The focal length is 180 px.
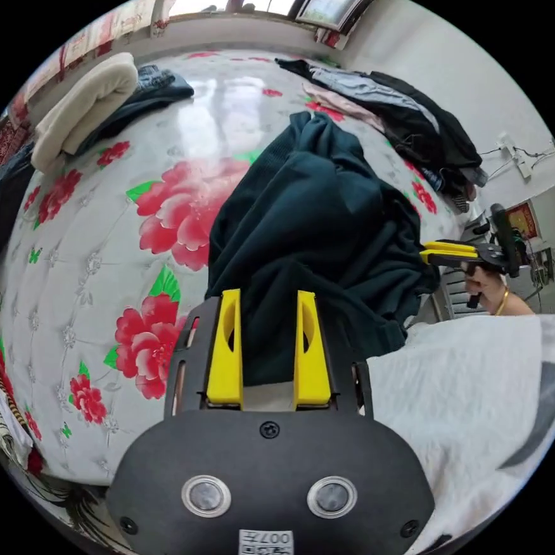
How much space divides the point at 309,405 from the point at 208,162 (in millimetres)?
350

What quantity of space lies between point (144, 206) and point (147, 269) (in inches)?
4.19

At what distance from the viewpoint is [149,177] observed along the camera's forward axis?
0.230 meters

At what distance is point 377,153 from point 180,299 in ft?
2.078

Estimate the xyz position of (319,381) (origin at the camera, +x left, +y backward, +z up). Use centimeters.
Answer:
(-1.8, -6.5, -4.3)

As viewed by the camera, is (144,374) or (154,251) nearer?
(144,374)

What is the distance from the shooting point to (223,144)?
11.08 inches

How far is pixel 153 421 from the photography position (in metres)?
0.146

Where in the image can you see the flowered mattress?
(95,266)

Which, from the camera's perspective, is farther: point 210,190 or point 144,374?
point 210,190

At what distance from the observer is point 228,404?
57 millimetres

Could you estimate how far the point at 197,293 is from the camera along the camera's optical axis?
208 millimetres

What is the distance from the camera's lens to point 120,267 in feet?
0.615

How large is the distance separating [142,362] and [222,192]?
0.866 feet

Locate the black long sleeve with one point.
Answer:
(310,223)

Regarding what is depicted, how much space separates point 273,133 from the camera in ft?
1.049

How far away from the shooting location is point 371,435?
3.9 centimetres

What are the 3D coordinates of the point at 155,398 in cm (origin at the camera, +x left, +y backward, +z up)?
(15.4, -15.8, -15.0)

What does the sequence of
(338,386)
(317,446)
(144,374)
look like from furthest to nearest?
(144,374), (338,386), (317,446)
